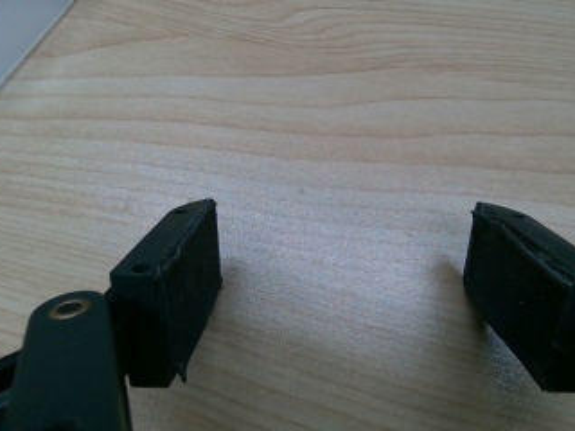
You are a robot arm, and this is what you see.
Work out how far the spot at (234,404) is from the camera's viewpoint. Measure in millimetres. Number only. 93
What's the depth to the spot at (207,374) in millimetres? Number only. 97
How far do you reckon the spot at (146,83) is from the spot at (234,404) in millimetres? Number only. 113
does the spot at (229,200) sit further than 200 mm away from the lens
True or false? False.
